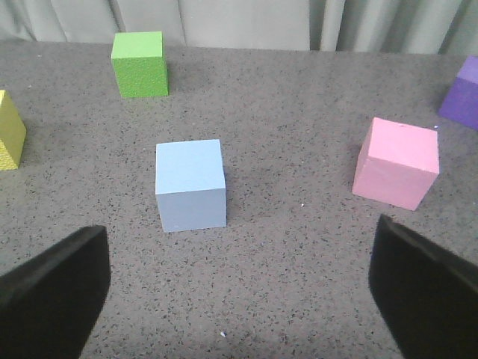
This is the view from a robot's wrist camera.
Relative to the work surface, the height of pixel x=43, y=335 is 23.2 centimetres.
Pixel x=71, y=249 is 23.3 centimetres above the work surface.
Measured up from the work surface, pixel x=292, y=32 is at 2.5 centimetres.
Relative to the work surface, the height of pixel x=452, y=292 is 23.8 centimetres.
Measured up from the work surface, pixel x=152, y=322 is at 0.0 centimetres.
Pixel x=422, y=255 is 23.5 centimetres above the work surface.
